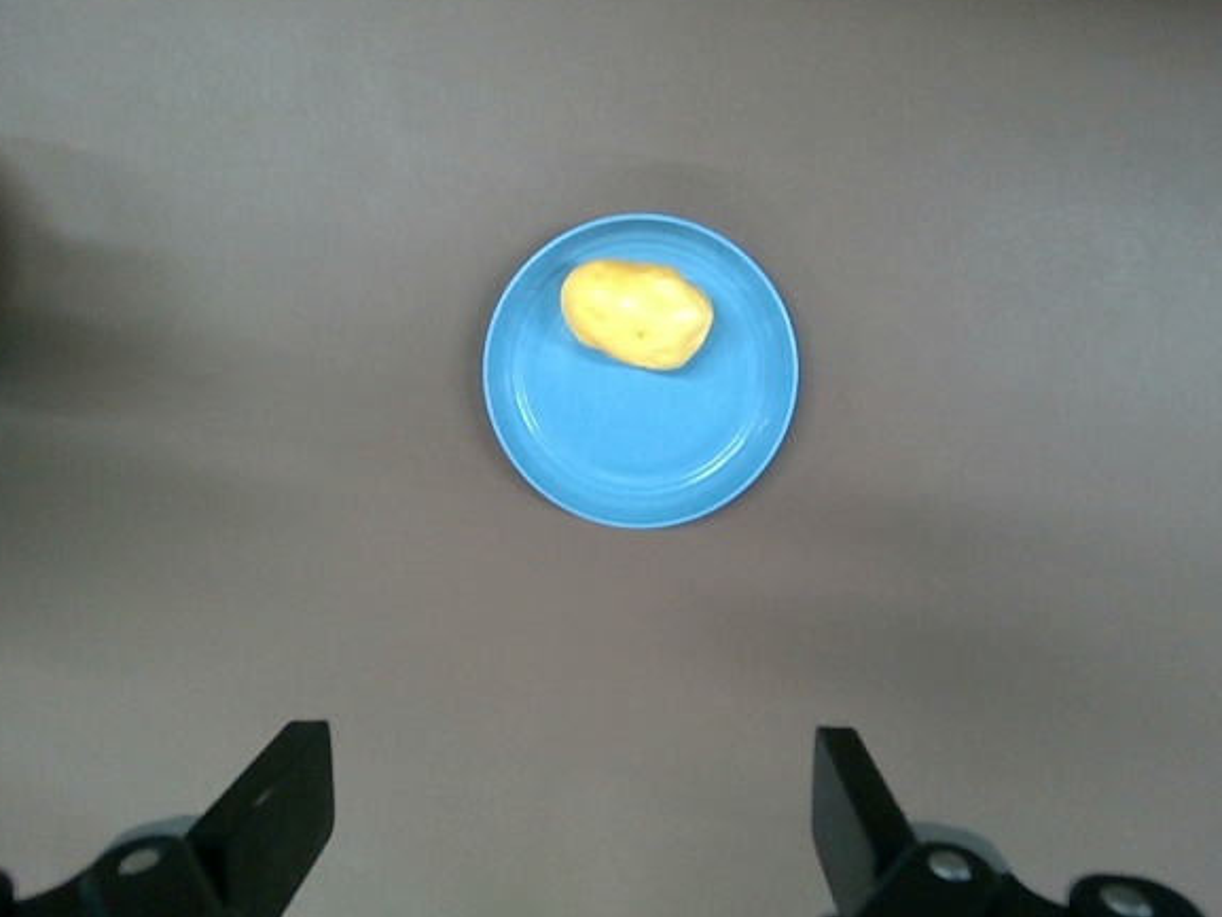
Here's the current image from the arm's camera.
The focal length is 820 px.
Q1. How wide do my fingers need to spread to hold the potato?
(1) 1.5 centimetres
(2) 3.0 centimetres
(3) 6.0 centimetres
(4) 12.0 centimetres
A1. 3

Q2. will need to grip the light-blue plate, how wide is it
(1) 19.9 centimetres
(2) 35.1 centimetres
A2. 1

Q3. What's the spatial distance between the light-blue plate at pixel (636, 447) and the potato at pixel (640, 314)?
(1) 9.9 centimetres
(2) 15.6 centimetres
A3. 1

